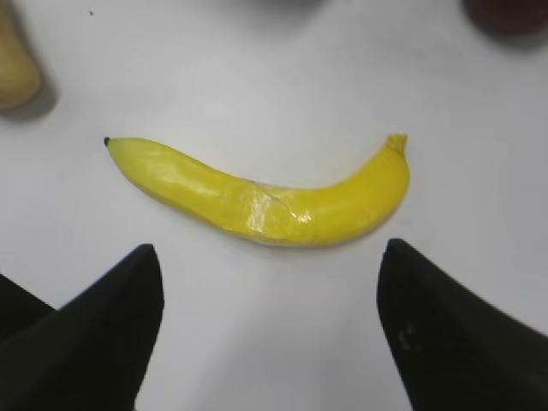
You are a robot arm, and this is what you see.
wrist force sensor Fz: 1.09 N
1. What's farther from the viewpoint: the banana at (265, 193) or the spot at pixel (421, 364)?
the banana at (265, 193)
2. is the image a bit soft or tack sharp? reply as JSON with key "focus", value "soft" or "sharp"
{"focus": "soft"}
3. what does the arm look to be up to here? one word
Grasping
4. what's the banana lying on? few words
on a pale, plain surface
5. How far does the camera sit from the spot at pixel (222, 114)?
around 267 millimetres
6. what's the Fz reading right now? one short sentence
The wrist Fz reading is 1.09 N.
